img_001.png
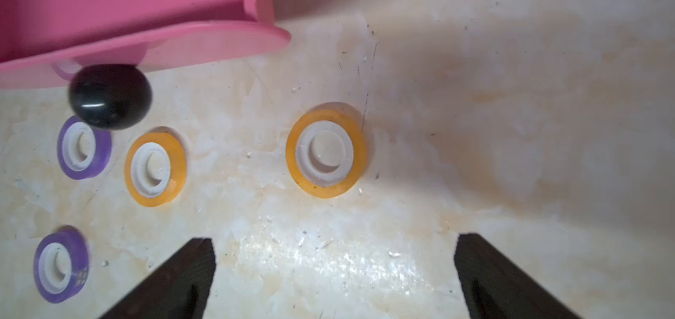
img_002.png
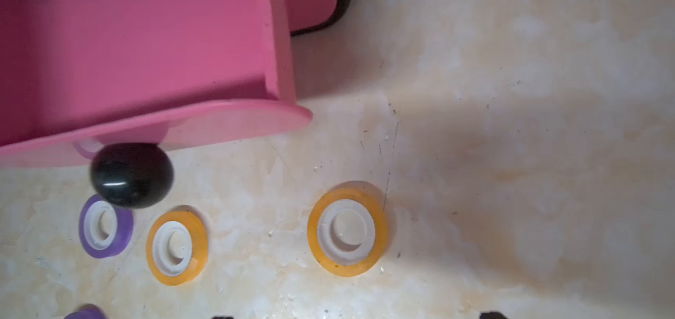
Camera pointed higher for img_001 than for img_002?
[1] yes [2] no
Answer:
2
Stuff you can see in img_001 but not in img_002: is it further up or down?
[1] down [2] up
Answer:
1
